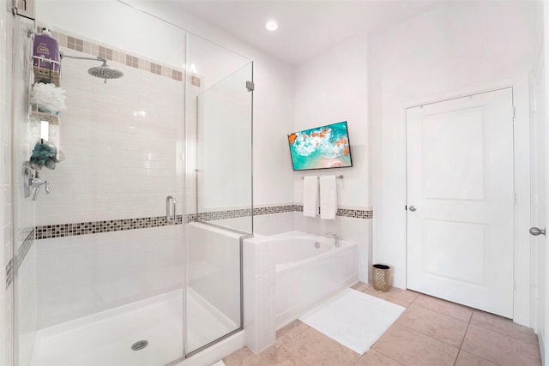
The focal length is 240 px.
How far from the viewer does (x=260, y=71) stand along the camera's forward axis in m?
3.05

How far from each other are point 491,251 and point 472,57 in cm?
170

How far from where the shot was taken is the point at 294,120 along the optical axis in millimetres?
3492

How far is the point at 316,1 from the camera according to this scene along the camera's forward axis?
2.25 meters

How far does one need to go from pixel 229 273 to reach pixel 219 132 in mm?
1171

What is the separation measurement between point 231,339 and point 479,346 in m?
1.72

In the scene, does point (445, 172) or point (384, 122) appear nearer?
point (445, 172)

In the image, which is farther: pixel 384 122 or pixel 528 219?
pixel 384 122

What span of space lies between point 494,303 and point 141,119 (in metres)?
3.39

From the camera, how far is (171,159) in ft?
7.06

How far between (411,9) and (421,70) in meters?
0.59

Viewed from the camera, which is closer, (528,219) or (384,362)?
(384,362)

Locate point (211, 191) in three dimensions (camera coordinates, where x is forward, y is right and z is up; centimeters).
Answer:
(206, -54, -7)

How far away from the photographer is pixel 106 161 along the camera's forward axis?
6.22ft

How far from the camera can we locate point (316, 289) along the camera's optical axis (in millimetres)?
2248

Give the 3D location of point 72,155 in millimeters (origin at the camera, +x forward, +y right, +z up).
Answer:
(1751, -1480, 201)

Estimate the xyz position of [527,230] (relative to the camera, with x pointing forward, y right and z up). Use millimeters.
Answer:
(1867, 1980, -369)

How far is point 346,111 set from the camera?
287 centimetres

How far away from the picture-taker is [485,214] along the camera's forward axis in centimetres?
206

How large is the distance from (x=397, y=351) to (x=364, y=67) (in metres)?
2.70

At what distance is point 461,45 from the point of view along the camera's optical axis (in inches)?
85.7

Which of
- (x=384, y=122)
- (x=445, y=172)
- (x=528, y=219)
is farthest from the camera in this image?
(x=384, y=122)

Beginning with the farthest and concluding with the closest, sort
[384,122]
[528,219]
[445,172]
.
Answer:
[384,122], [445,172], [528,219]
